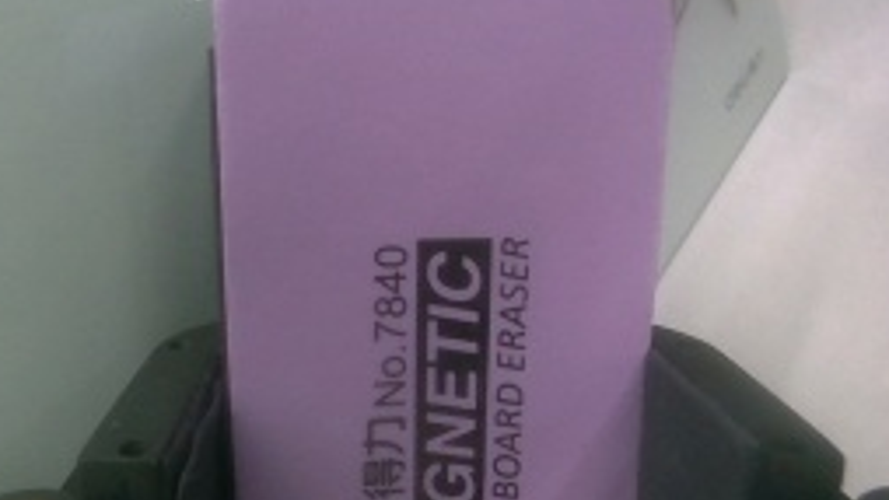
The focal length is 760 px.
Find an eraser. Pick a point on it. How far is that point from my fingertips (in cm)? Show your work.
Where the fingertips would meet: pixel (422, 375), depth ≈ 11.2 cm
Eraser: pixel (442, 61), depth ≈ 7.5 cm
Ahead = object depth − fingertip depth = 7.5 − 11.2 = -3.7 cm
Right of the fingertips ≈ -0.2 cm
Down from the fingertips ≈ -3.3 cm
Distance = √(ahead² + right² + down²) = √((-3.7)² + (-0.2)² + (-3.3)²) = 5.0 cm
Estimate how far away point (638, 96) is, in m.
0.077
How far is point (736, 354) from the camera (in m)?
0.161
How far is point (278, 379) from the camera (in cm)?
7.6
